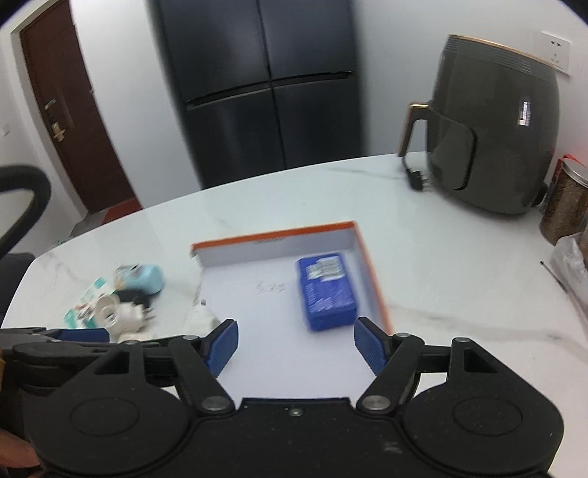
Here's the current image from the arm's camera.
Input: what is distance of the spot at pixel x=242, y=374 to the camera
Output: 27.7 cm
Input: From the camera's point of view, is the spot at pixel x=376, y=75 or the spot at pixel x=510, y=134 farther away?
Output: the spot at pixel x=376, y=75
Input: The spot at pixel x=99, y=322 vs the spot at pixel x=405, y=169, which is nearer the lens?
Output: the spot at pixel x=99, y=322
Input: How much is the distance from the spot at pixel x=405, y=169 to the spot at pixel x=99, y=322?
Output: 58.8 cm
